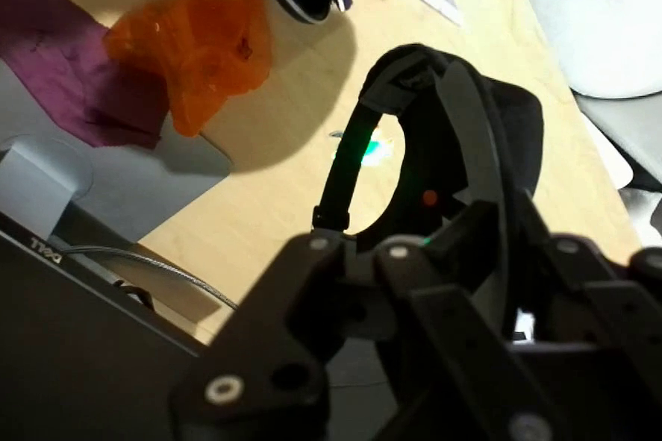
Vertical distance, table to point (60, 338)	204 millimetres
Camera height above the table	494 millimetres
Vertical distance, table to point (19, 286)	193 millimetres
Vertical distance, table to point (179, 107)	49 millimetres
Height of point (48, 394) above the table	223 millimetres
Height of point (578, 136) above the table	0 millimetres
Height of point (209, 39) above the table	25 millimetres
